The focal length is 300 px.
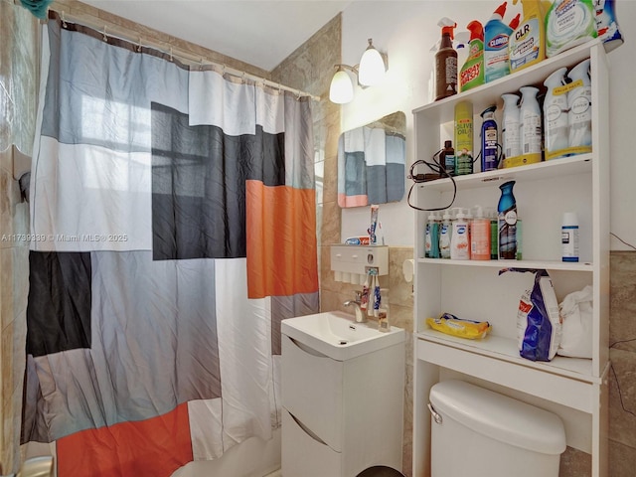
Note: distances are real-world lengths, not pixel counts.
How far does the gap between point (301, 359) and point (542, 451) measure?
0.86 m

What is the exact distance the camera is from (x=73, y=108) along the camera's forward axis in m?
1.25

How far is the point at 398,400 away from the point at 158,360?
1.11m

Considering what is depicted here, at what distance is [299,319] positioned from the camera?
1604 millimetres

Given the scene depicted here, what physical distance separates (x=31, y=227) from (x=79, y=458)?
0.96 meters

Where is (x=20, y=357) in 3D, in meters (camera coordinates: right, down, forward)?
(-1.05, 0.42, 1.08)

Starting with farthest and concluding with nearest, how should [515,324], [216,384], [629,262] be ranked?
1. [216,384]
2. [515,324]
3. [629,262]

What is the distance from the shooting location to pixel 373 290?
143 centimetres

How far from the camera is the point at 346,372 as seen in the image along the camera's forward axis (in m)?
1.17

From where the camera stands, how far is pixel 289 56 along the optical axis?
215 centimetres

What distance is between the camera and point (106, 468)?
1.29 m

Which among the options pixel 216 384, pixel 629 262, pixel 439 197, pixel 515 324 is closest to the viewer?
pixel 629 262

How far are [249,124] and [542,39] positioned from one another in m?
1.29

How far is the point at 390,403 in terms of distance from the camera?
52.1 inches

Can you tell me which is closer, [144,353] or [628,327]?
[628,327]

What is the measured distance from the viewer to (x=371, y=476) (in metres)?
1.19

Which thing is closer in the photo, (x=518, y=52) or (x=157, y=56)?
(x=518, y=52)

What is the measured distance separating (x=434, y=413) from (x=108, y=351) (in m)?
1.33

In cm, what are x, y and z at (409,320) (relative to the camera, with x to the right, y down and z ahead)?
(41, 37, 137)

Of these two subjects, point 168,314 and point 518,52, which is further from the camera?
point 168,314

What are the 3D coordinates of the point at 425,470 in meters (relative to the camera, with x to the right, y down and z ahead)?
(0.42, 0.90, 1.18)

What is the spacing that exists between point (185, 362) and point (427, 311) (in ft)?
3.78

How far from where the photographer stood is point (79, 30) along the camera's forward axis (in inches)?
49.7
